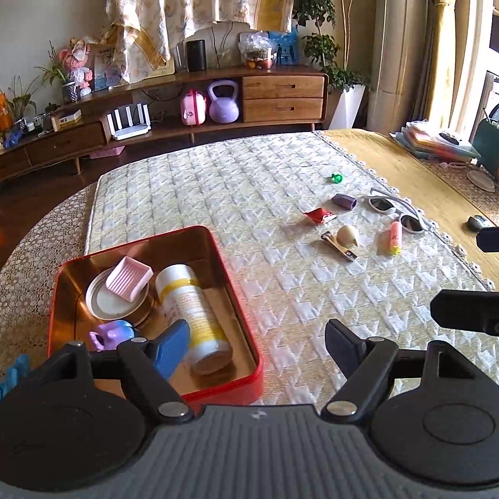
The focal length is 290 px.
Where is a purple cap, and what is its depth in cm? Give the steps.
Position in the image: (344, 201)
Endpoints: (333, 196), (355, 205)
Apparent size = √((355 − 333)² + (205 − 196)²) = 24 px
Physical size ≈ 3.7 cm
Distance from the camera = focal length × physical size / apparent size = 290 × 3.7 / 24 = 44.7 cm
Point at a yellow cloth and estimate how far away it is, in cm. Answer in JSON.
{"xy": [434, 184], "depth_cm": 50.5}
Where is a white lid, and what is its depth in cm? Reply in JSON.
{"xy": [100, 303], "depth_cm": 27.4}
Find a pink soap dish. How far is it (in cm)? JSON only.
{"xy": [129, 278], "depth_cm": 28.9}
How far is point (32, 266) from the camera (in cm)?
35.7
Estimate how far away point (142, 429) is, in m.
0.050
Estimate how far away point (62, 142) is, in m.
1.346
